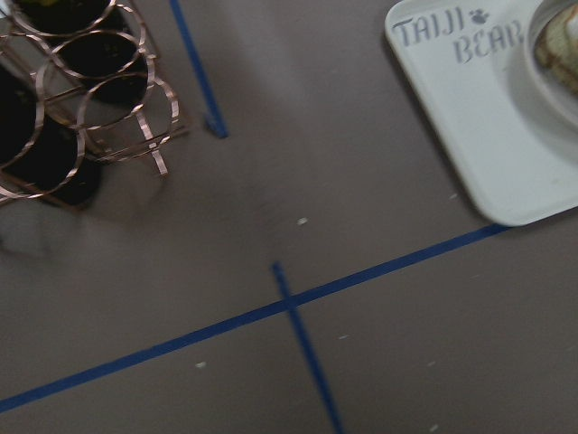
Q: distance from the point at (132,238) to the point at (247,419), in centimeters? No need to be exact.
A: approx. 19 centimeters
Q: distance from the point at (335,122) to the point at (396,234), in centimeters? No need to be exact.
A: approx. 13 centimeters
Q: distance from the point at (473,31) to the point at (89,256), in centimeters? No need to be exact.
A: approx. 46 centimeters
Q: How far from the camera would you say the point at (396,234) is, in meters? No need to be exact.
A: approx. 0.39 meters
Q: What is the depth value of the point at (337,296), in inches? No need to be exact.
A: approx. 15 inches
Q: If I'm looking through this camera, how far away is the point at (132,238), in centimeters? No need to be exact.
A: approx. 40 centimeters
